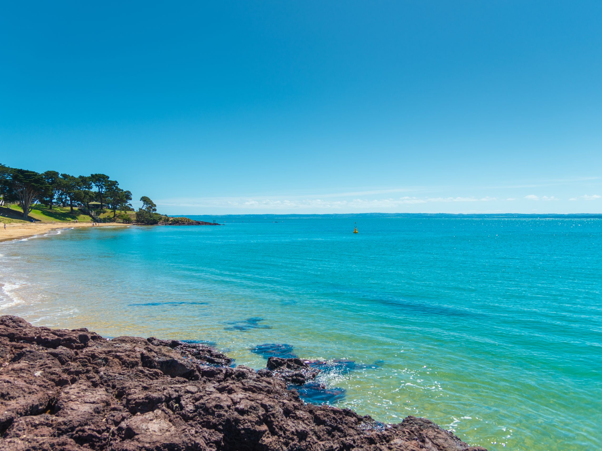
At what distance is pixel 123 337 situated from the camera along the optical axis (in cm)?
1221

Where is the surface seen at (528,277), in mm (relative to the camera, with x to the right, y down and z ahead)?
(19773, 4554, 30891)

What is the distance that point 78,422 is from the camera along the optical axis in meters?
6.49

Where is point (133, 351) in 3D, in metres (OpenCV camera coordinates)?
(-5.16, 3.91, 10.42)

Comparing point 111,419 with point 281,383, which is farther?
point 281,383

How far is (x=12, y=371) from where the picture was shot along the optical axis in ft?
27.7

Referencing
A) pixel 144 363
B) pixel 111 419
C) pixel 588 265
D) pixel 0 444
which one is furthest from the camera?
pixel 588 265

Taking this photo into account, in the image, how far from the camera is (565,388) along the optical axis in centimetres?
1125

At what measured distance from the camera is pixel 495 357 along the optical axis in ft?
44.3

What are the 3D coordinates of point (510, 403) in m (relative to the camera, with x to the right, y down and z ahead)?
(6.03, 5.16, 10.23)

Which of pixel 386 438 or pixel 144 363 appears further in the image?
pixel 144 363

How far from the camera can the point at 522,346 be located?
1467 centimetres

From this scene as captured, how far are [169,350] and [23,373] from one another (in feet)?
14.1

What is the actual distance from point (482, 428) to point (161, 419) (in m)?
7.88

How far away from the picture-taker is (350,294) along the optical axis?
24.2 m

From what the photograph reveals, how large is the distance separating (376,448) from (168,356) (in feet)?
22.6

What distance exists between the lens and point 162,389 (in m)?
7.91

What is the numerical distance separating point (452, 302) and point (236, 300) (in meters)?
13.8

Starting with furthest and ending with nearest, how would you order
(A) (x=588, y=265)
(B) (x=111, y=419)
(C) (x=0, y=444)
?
(A) (x=588, y=265) > (B) (x=111, y=419) > (C) (x=0, y=444)

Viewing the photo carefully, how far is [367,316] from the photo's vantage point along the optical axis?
18823 millimetres

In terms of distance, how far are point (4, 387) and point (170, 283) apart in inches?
816

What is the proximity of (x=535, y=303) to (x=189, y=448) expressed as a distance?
2285 centimetres
